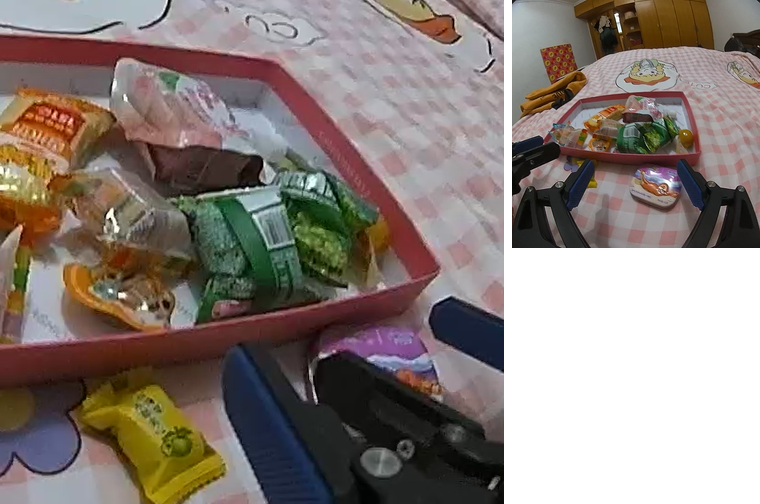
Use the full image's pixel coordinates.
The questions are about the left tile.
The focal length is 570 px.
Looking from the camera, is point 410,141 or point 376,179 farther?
point 410,141

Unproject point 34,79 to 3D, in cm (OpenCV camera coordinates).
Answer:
(-10.9, -8.9, 26.6)

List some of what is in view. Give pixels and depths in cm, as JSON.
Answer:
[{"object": "yellow candy", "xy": [156, 439], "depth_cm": 16.0}, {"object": "orange packet", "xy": [36, 143], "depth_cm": 21.0}]

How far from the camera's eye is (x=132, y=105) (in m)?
0.245

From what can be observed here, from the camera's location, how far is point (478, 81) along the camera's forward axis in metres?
0.635

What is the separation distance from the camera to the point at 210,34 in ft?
1.366

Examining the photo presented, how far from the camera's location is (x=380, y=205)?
0.291m

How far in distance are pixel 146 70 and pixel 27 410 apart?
16.5 centimetres

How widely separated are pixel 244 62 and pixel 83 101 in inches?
4.64

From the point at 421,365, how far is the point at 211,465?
107mm

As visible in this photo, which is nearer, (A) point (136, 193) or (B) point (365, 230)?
(A) point (136, 193)

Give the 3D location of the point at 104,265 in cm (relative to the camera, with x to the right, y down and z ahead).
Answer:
(-5.1, 0.5, 19.4)

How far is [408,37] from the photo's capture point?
0.625 m

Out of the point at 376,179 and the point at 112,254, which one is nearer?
the point at 112,254

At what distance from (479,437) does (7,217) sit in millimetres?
172

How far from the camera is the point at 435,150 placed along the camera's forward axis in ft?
1.283

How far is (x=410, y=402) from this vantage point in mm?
147

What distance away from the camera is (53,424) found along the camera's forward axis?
0.163 metres
